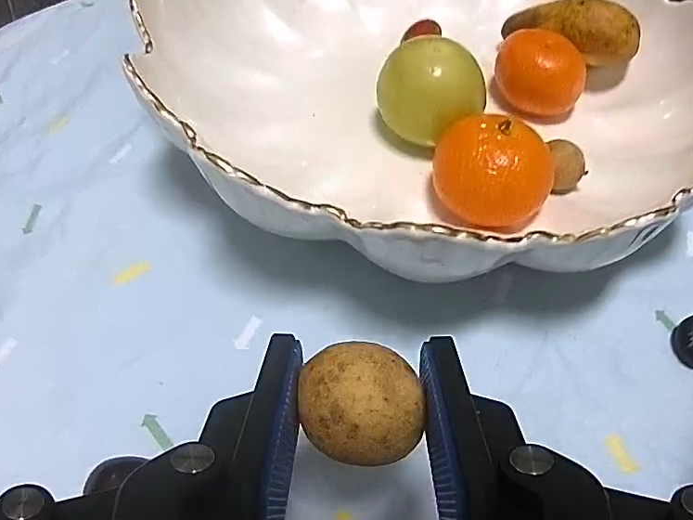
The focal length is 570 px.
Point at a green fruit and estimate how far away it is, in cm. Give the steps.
Position in the image: (431, 81)
Endpoints: (382, 118), (473, 56)
Size in pixels = √((473 - 382)² + (118 - 56)²) = 110 px
Actual size ≈ 4.7 cm
Distance = focal length × actual size / size in pixels = 570 × 4.7 / 110 = 24.4 cm
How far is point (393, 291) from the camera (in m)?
0.213
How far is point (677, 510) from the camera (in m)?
0.060
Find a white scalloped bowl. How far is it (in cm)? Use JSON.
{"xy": [272, 31], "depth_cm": 30.7}
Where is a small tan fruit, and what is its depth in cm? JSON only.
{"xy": [601, 27], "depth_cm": 25.9}
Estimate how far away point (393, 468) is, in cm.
16.7
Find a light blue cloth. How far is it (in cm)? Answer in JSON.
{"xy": [44, 304], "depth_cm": 20.0}
